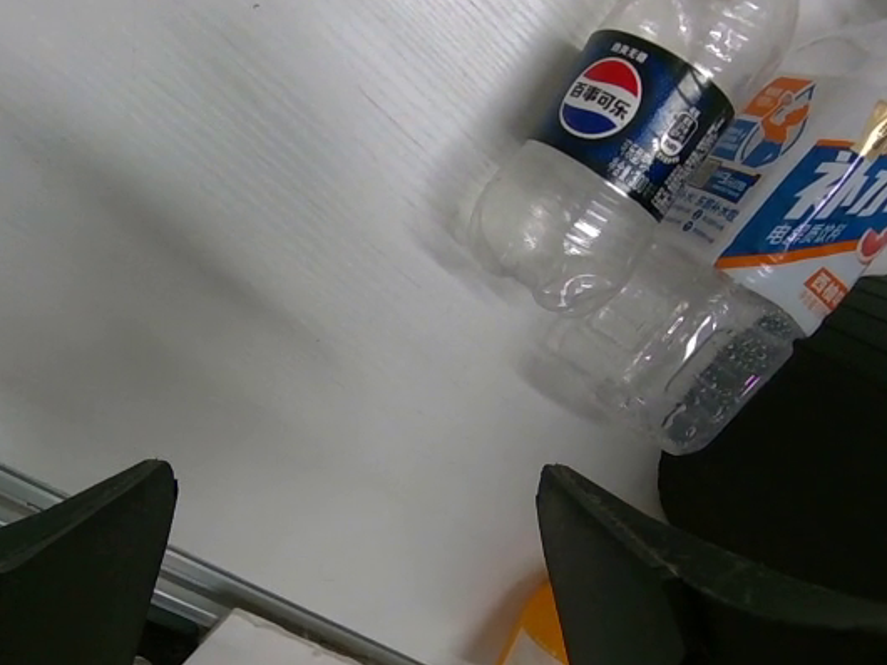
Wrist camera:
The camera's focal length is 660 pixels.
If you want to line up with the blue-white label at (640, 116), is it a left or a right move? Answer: right
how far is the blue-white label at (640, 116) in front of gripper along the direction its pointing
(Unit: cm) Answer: 11.9
